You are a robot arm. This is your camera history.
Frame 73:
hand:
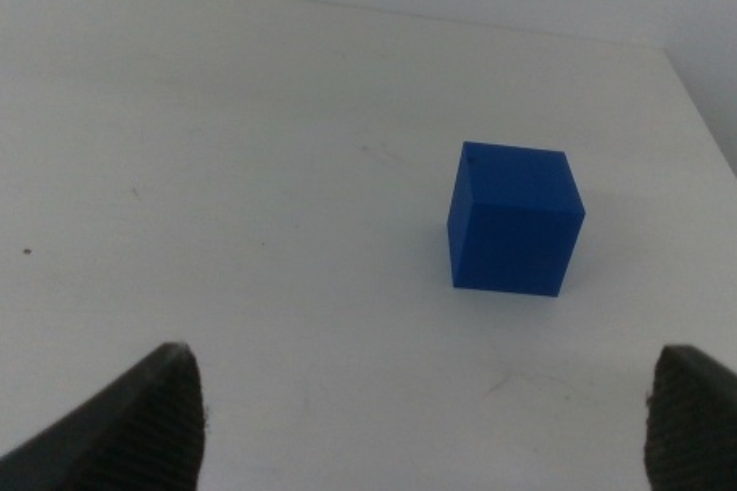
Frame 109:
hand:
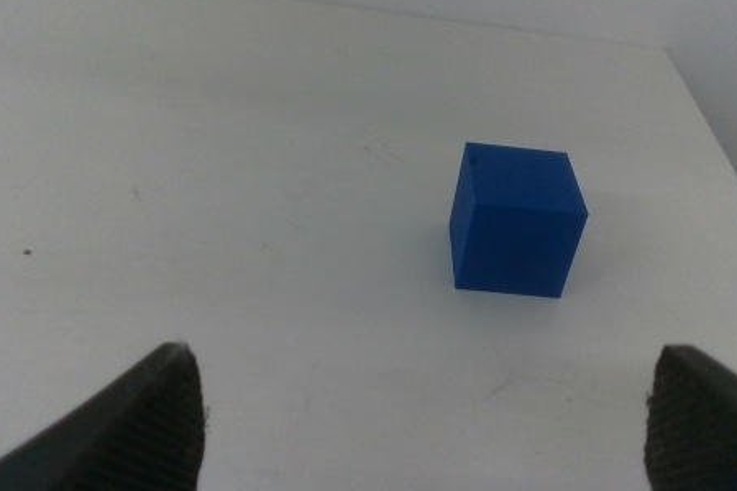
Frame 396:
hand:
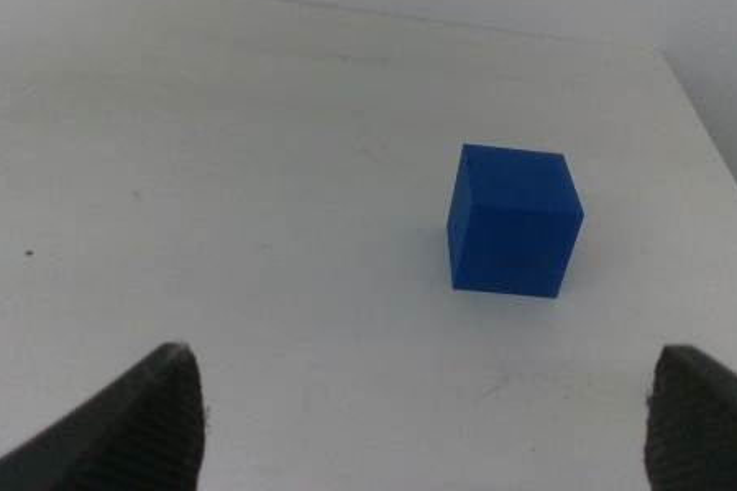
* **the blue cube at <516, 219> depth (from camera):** 33.2 centimeters
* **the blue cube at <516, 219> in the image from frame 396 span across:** 6.4 centimeters
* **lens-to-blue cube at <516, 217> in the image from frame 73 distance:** 33.0 centimeters
